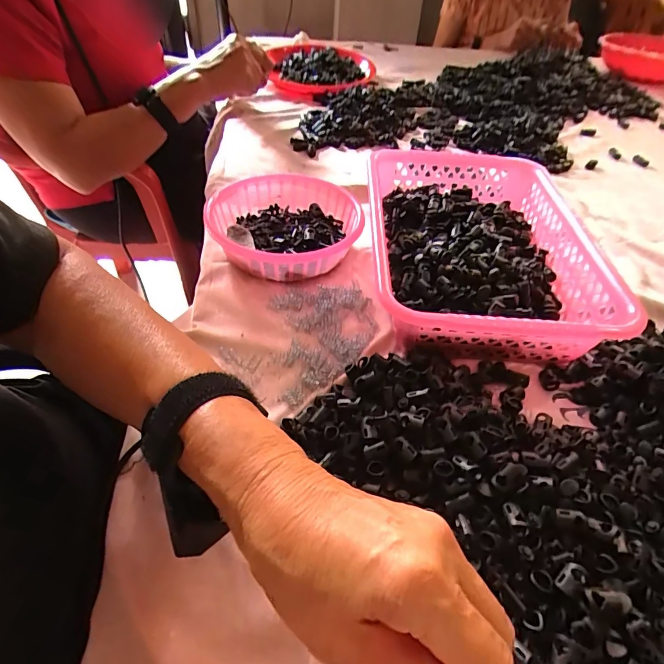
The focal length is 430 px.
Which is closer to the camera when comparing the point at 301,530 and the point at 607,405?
the point at 301,530

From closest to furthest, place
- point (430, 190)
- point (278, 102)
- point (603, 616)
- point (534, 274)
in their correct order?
point (603, 616) < point (534, 274) < point (430, 190) < point (278, 102)

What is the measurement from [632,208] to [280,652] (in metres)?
0.68

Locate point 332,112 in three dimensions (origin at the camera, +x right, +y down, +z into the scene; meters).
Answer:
(0.001, -0.390, 0.757)

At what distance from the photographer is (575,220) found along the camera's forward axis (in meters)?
0.45

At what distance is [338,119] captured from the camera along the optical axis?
2.410 feet

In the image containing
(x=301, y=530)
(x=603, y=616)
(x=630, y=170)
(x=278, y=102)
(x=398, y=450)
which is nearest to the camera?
(x=301, y=530)

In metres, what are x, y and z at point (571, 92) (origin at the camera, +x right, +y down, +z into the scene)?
(0.493, -0.493, 0.877)

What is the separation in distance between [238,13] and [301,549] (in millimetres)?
2151

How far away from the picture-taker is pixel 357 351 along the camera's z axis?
38.5 centimetres

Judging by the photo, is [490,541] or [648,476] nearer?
[490,541]

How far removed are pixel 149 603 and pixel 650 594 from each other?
296 millimetres

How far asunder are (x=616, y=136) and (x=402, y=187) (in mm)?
534

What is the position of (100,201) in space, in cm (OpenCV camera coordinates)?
(-36.0, -20.3, 66.2)

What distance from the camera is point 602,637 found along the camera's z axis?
0.23 m

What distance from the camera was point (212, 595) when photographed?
255mm

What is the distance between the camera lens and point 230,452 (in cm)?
20.6

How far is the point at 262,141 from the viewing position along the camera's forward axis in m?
0.71

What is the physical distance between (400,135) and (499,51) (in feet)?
2.52

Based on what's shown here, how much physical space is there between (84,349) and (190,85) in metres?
0.54

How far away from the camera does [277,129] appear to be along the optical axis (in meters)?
0.73

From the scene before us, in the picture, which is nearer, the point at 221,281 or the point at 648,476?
the point at 648,476

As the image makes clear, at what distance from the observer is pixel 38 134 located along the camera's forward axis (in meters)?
0.56
